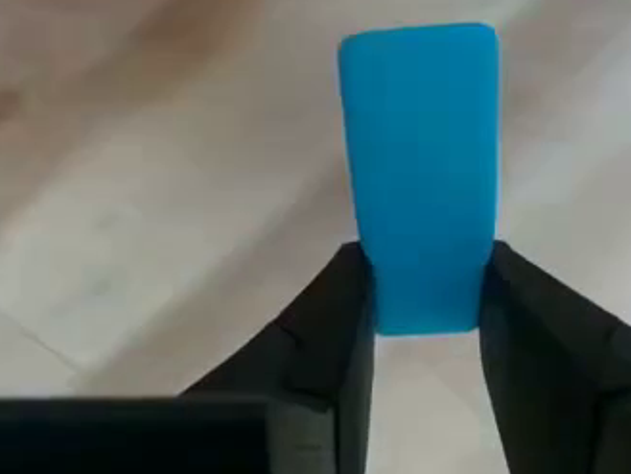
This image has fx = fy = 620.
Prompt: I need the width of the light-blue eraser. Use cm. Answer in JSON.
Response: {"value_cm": 2.1}

